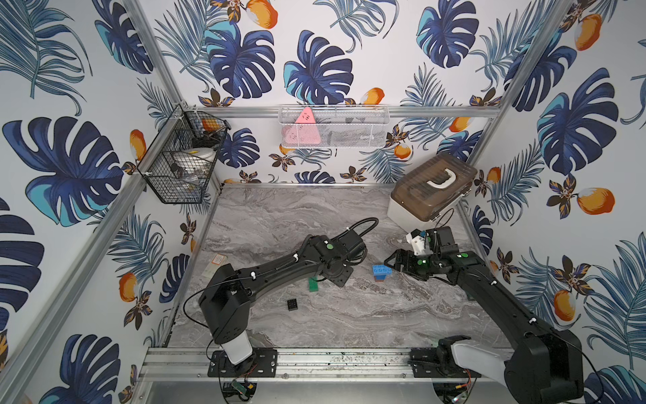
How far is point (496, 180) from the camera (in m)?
0.99
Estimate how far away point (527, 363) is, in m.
0.41
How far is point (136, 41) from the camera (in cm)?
75.4
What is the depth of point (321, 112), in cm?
93.0
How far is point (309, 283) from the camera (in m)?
0.91
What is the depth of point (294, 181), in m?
1.27
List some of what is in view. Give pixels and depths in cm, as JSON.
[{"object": "brown lidded storage box", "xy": [427, 187], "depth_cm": 93.5}, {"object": "black lego brick", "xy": [292, 304], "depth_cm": 85.5}, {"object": "white wire shelf basket", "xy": [302, 126], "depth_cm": 93.4}, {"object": "black wire basket", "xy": [178, 166], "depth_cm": 84.1}, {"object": "white object in basket", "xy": [194, 160], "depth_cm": 81.4}, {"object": "pink triangle object", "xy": [306, 128], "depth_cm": 93.8}]
